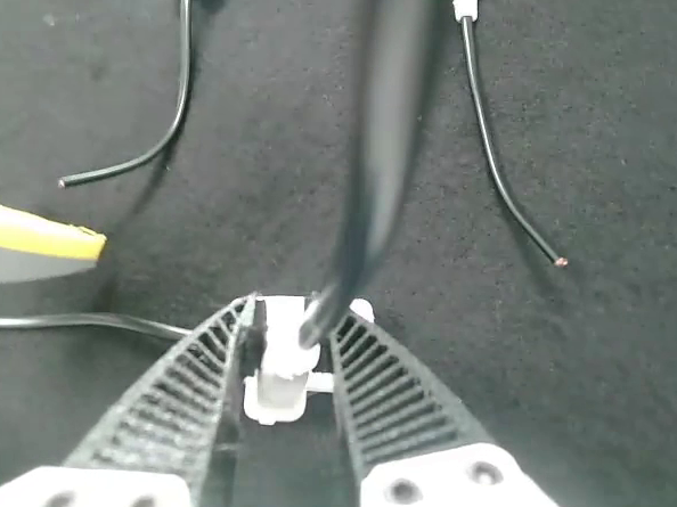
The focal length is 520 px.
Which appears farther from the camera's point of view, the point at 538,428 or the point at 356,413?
the point at 538,428

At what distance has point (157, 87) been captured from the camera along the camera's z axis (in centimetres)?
23.9

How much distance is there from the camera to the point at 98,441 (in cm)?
8.2

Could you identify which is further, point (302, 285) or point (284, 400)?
point (302, 285)

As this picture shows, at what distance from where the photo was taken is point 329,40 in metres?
0.236

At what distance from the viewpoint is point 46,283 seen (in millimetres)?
206

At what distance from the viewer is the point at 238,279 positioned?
0.197 meters

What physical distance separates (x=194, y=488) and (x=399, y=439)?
3.3 centimetres

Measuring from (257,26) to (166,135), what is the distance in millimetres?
70

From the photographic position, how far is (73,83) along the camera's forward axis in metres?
0.246

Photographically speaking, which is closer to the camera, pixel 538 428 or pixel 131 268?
pixel 538 428

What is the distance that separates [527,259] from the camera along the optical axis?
186mm

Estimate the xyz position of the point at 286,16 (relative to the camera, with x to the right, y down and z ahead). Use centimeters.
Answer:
(-2.5, -11.3, 24.5)

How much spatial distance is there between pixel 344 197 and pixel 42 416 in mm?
137

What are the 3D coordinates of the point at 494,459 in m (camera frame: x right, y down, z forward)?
(0.023, 0.031, 0.080)

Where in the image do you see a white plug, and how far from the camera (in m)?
(276, 379), 0.119 m

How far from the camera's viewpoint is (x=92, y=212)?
0.708 ft

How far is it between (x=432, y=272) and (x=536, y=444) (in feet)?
0.209
